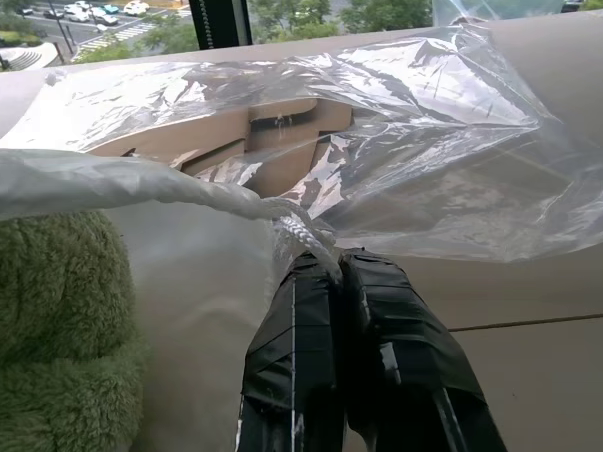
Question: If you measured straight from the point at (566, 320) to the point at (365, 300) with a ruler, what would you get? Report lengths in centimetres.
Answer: The point at (566, 320) and the point at (365, 300) sit about 10.7 centimeters from each other.

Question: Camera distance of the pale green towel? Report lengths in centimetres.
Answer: The image puts the pale green towel at a depth of 9.9 centimeters.

